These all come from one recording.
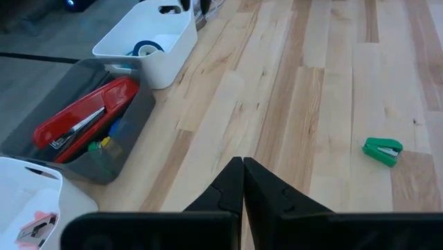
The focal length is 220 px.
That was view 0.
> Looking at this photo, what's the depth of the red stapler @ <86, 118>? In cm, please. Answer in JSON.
{"answer_cm": 34.9}
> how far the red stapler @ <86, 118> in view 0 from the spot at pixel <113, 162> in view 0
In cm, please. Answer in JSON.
{"answer_cm": 9.3}
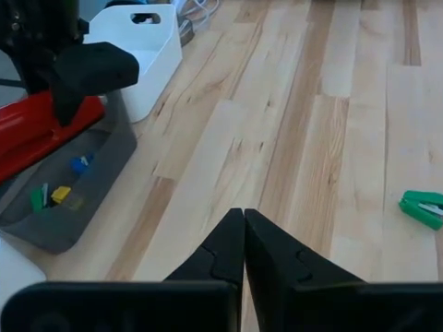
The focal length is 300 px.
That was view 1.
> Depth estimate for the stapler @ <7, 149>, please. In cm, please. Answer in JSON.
{"answer_cm": 27.7}
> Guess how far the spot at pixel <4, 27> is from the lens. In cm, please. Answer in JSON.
{"answer_cm": 22.9}
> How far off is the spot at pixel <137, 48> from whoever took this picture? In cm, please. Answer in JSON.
{"answer_cm": 54.4}
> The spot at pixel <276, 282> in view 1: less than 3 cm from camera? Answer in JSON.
{"answer": false}
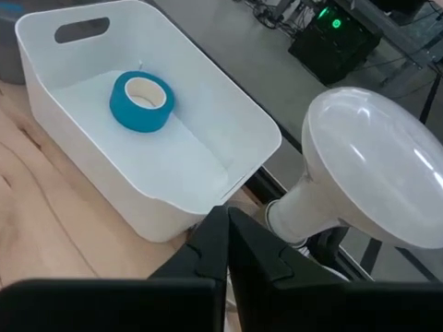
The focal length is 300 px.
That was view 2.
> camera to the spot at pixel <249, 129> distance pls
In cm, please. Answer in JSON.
{"answer_cm": 28.6}
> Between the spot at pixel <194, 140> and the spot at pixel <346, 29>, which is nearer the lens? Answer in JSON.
{"answer": "spot at pixel <194, 140>"}
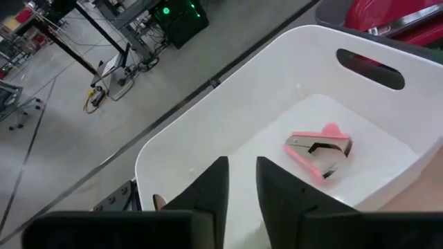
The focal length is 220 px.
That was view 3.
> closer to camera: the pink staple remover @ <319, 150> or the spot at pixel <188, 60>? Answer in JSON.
{"answer": "pink staple remover @ <319, 150>"}
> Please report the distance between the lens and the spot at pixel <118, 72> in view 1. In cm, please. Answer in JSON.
{"answer_cm": 25.2}
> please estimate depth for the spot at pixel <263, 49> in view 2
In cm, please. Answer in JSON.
{"answer_cm": 241.8}
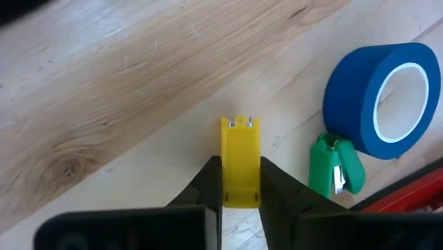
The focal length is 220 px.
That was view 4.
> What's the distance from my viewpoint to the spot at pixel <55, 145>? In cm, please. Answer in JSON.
{"answer_cm": 8.8}
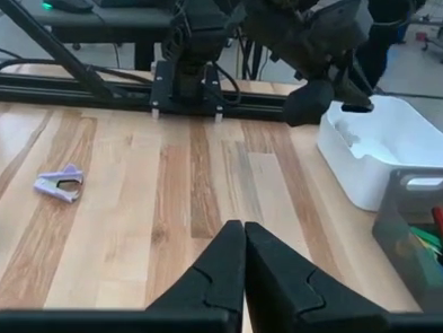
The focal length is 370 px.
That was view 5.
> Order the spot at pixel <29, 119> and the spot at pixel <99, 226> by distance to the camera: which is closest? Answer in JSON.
{"answer": "spot at pixel <99, 226>"}
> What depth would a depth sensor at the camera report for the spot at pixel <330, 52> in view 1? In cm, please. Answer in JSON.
{"answer_cm": 46.4}
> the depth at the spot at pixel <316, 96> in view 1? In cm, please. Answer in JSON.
{"answer_cm": 40.9}
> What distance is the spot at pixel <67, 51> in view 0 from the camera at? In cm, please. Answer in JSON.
{"answer_cm": 238.5}
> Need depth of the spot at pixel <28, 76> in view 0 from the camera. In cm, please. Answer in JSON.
{"answer_cm": 220.3}
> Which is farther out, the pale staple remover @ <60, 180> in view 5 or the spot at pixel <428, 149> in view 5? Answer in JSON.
{"answer": "spot at pixel <428, 149> in view 5"}
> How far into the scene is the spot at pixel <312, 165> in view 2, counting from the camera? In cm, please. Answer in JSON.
{"answer_cm": 14.8}
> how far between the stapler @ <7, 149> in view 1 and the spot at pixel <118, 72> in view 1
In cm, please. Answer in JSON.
{"answer_cm": 13.3}
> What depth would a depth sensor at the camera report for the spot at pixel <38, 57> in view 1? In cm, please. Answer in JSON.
{"answer_cm": 26.8}
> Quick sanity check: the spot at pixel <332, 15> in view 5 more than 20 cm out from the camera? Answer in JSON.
{"answer": true}
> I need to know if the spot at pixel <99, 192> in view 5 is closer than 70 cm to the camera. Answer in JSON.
{"answer": true}
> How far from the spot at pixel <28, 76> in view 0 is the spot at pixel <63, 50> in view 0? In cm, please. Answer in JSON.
{"answer_cm": 44.3}
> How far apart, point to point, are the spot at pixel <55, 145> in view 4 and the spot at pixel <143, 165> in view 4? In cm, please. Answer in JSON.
{"answer_cm": 3.5}
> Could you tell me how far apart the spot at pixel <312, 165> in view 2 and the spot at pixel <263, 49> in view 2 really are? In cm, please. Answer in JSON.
{"answer_cm": 246.9}
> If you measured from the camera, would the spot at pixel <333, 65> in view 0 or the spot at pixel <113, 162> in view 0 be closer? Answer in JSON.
{"answer": "spot at pixel <113, 162> in view 0"}
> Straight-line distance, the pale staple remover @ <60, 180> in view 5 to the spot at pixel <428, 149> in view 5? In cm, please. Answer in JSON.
{"answer_cm": 49.5}
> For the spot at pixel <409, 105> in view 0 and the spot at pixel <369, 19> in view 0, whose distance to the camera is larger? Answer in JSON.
{"answer": "spot at pixel <369, 19> in view 0"}
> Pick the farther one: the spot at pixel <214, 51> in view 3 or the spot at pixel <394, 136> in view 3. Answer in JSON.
{"answer": "spot at pixel <214, 51> in view 3"}
